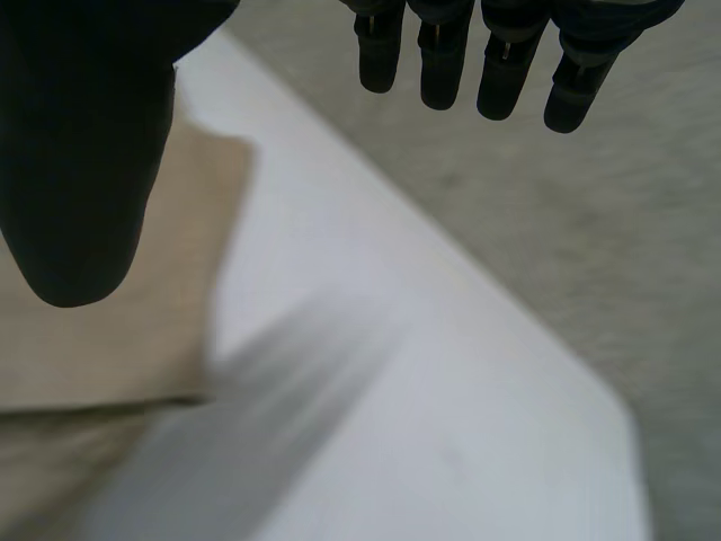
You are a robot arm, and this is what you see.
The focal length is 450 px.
The camera depth at pixel (629,461) is 21.9 in.
The camera depth at pixel (68,381) is 9.8 in.
The camera depth at pixel (308,513) is 10.8 in.
The camera depth at the shorts at (103,327) is 11.1 in.
